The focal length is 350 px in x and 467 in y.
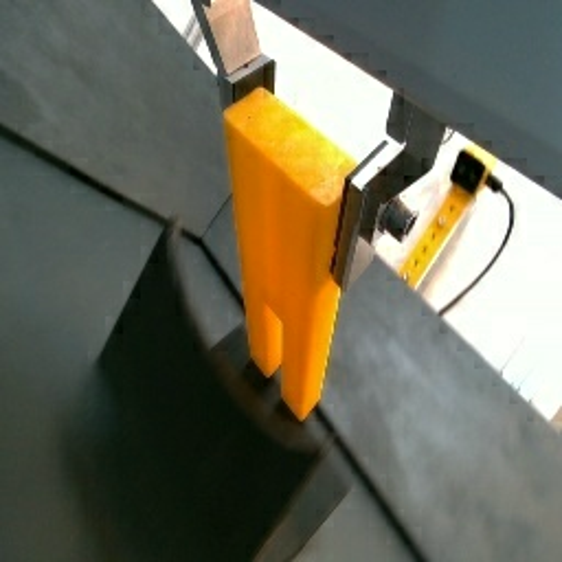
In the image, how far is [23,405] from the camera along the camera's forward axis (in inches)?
5.62

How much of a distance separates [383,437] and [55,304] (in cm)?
29.6

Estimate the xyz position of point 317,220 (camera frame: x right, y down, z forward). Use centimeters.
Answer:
(1.4, -1.6, 11.6)

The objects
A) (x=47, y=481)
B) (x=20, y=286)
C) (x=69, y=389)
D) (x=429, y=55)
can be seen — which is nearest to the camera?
(x=429, y=55)

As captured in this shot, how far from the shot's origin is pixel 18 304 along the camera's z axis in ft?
0.586

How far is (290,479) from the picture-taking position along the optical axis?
4.86 inches

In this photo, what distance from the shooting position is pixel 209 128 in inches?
20.00

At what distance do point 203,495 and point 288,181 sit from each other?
0.102 metres

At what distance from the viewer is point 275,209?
0.132 m

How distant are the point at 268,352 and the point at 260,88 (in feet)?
0.411

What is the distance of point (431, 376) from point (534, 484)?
0.114m

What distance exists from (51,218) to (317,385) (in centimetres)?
22.0

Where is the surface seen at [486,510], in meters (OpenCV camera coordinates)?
(0.194, 0.156, 0.311)

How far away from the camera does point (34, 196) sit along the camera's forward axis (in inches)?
10.37

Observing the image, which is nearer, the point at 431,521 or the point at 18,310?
the point at 18,310

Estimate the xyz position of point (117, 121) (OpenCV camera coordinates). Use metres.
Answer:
(-0.175, -0.135, 0.380)

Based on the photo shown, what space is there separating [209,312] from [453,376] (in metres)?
0.277

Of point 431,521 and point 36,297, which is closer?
point 36,297

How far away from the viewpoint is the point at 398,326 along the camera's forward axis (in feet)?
1.384

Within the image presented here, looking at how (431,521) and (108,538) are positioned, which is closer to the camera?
(108,538)

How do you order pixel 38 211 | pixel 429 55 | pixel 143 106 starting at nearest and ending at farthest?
pixel 429 55 → pixel 38 211 → pixel 143 106

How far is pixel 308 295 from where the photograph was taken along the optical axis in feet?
0.471

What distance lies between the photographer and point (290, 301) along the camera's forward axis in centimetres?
15.9
